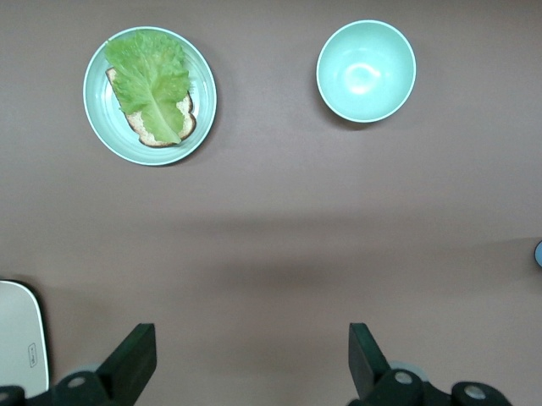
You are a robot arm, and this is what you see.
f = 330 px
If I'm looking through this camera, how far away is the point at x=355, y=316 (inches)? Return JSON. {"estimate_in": 21.8}
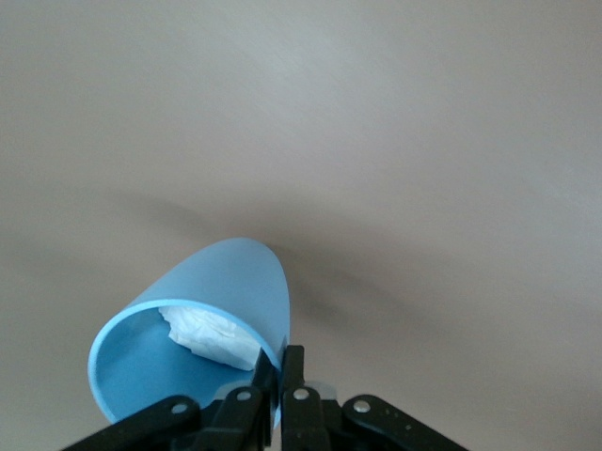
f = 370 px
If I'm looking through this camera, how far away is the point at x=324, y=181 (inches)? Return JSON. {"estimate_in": 11.2}
